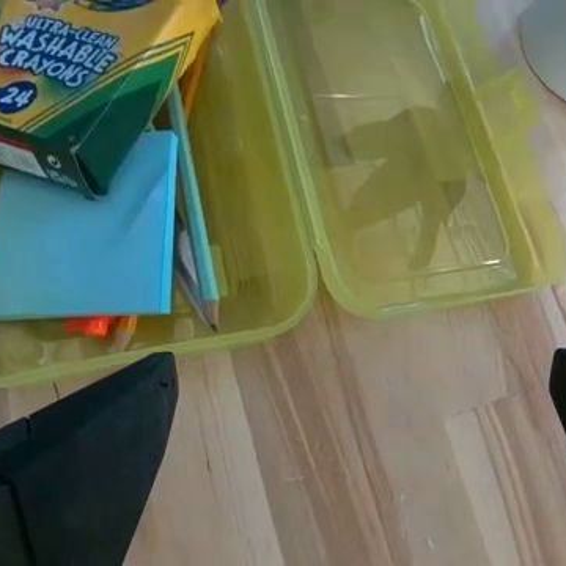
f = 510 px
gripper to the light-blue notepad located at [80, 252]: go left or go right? left
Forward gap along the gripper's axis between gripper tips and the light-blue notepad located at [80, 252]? 9.3 cm
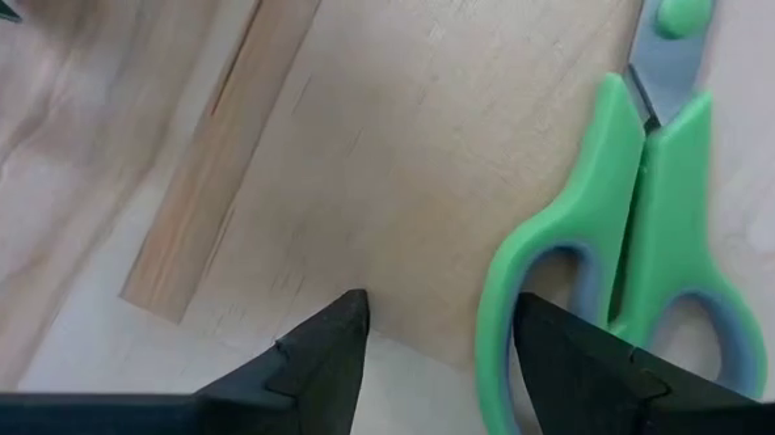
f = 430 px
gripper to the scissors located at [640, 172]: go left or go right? right
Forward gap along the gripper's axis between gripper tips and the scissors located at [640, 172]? 0.9 cm
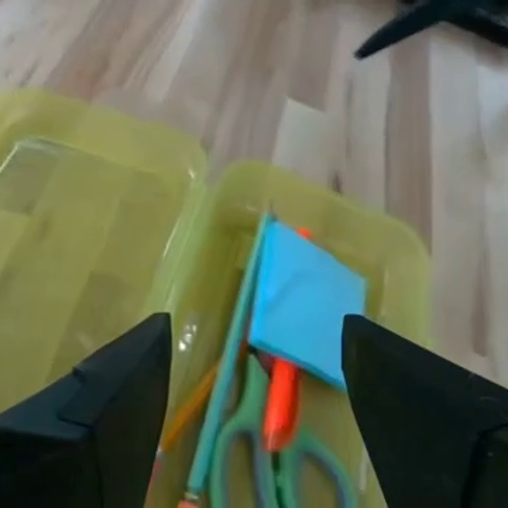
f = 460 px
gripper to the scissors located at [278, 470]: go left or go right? right
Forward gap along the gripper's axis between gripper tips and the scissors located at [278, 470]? 8.3 cm
